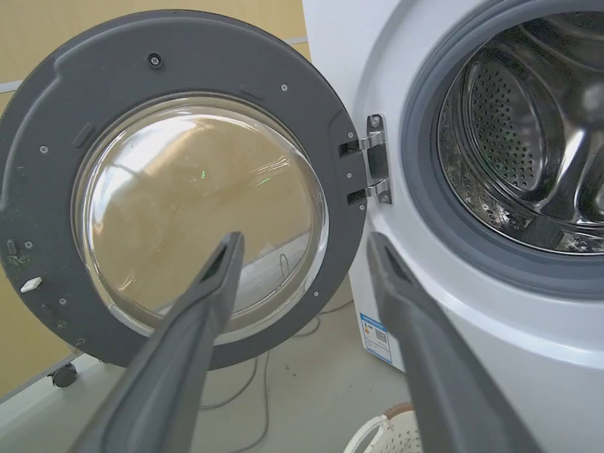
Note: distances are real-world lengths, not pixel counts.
A straight line from the spot at (411, 34) to the spot at (242, 185) would be 27.3 cm long.
The distance from the camera to the spot at (242, 185) comes out to 36.1 cm.
The spot at (231, 29) is at a depth of 33.0 cm.
The photo places the spot at (411, 34) at a depth of 36.6 cm.
Judging by eye, the spot at (202, 215) is 35.4 cm from the camera.
